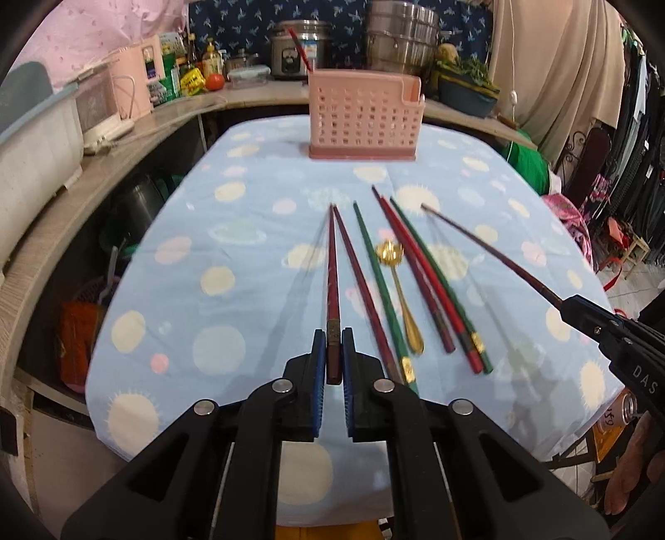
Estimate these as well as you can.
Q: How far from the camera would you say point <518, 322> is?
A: Around 20.7 centimetres
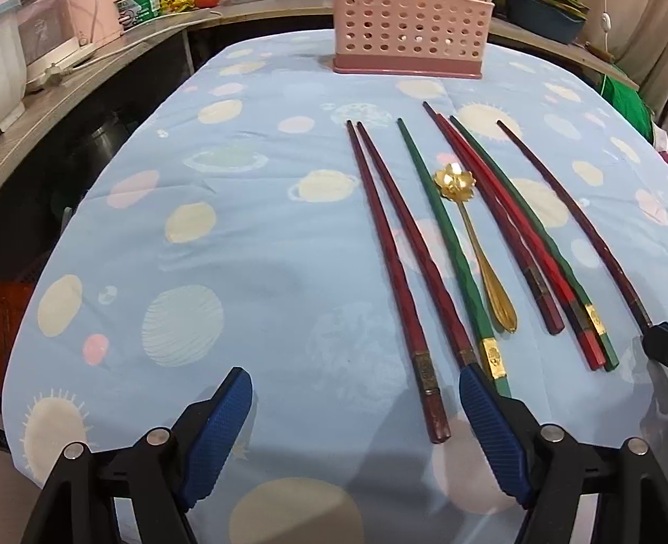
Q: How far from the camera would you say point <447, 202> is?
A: Around 19.5 centimetres
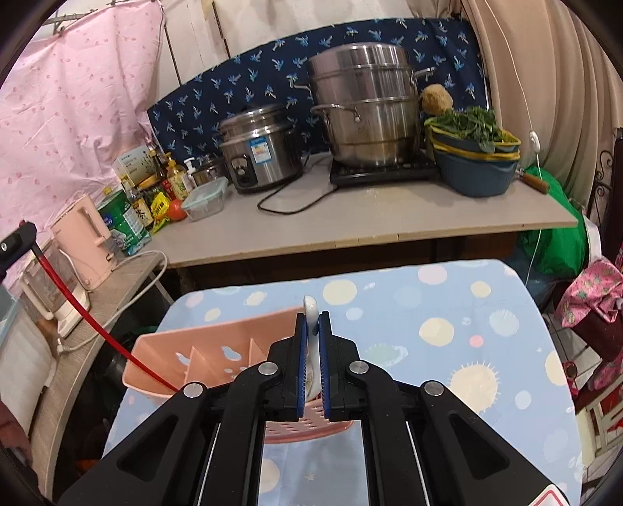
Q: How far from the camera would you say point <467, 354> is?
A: Around 23.5 centimetres
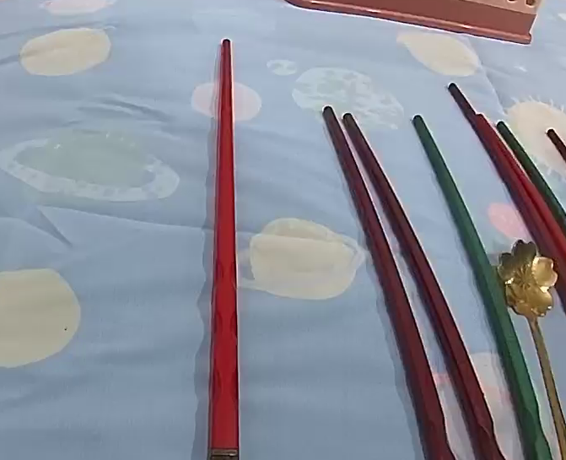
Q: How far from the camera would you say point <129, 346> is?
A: Around 13.8 centimetres
